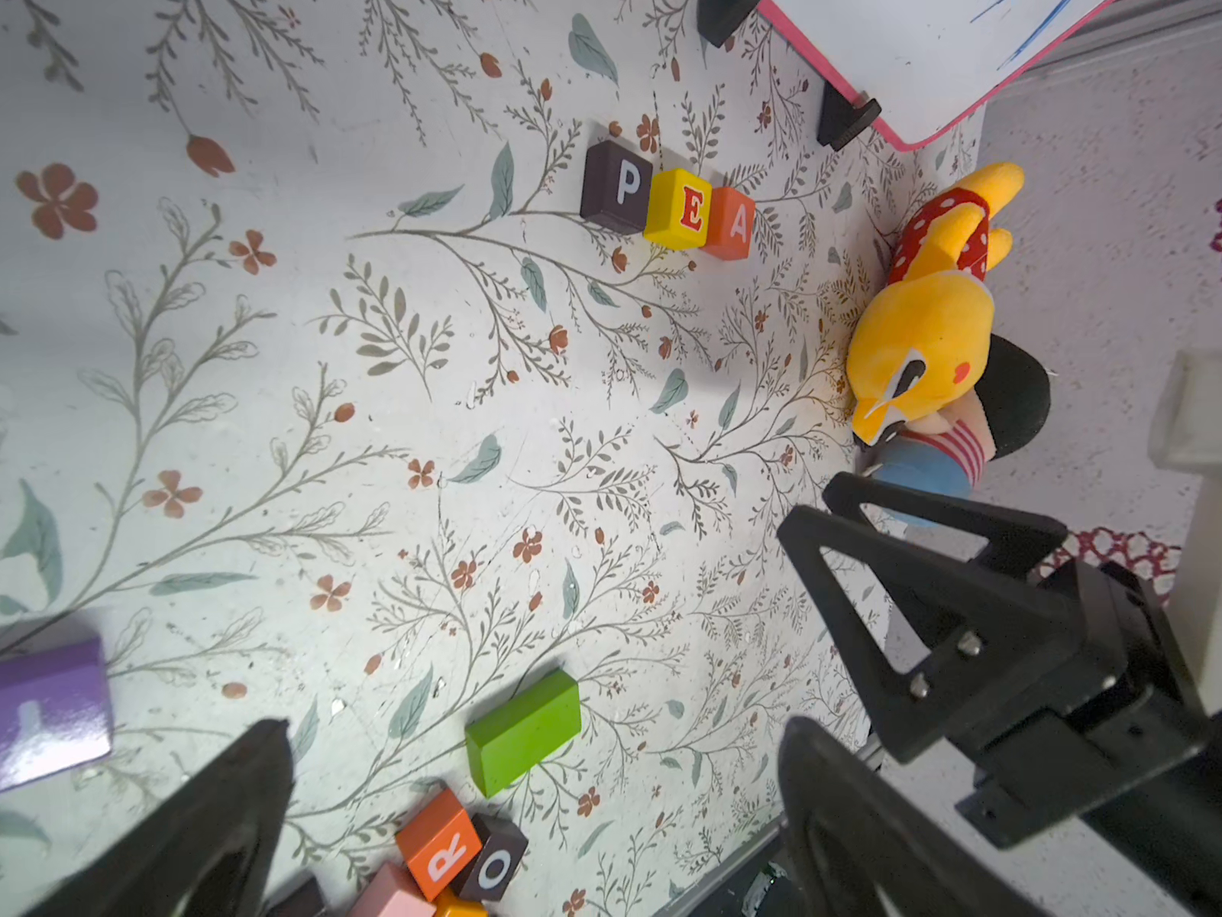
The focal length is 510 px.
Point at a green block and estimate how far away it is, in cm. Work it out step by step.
Pixel: (530, 727)
Opposite edges: (469, 768), (579, 692)
Apparent size = sqrt((579 - 469)^2 + (768 - 692)^2) = 134 px
Actual size: about 6.2 cm
Depth = focal length * actual size / apparent size = 510 * 6.2 / 134 = 23.6 cm
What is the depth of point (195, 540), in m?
0.167
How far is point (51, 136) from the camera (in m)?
0.134
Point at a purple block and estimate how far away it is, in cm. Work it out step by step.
Pixel: (30, 720)
Opposite edges: (17, 659), (44, 775)
Apparent size = sqrt((44 - 17)^2 + (775 - 659)^2) = 119 px
Actual size: about 3.1 cm
Depth = focal length * actual size / apparent size = 510 * 3.1 / 119 = 13.3 cm
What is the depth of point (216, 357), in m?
0.163
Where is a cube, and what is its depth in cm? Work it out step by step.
Pixel: (438, 842)
Opposite edges: (413, 818), (461, 868)
Apparent size = sqrt((461 - 413)^2 + (868 - 818)^2) = 69 px
Actual size: about 3.2 cm
Depth = focal length * actual size / apparent size = 510 * 3.2 / 69 = 23.7 cm
